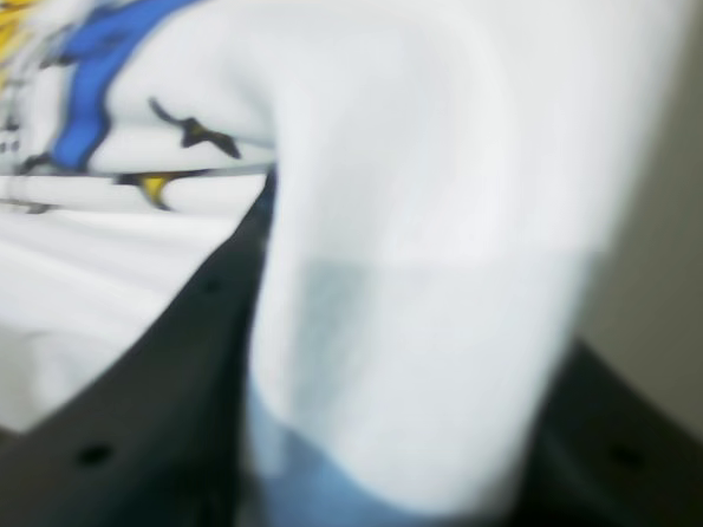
Could you estimate how far point (611, 317) is from the camera? Answer: 137mm
How far is point (679, 466) from me, looking through this camera? Answer: 62mm
So how far away from us is point (687, 194) in this picture? Answer: 126mm
How far is point (177, 339) from point (591, 417)? Answer: 50mm
How much distance lies between point (679, 466) and point (687, 194), point to point? Answer: 81mm
